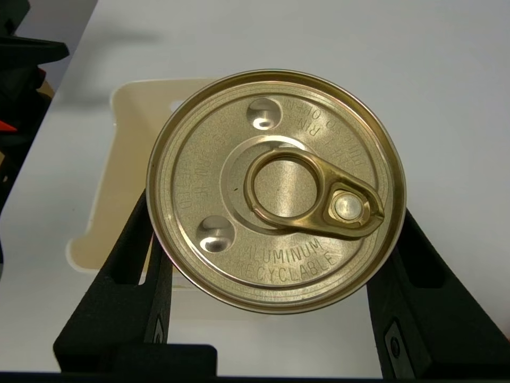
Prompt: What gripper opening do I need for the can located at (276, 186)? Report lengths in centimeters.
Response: 7.0 cm

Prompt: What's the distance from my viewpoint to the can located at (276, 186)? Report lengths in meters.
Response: 0.091 m

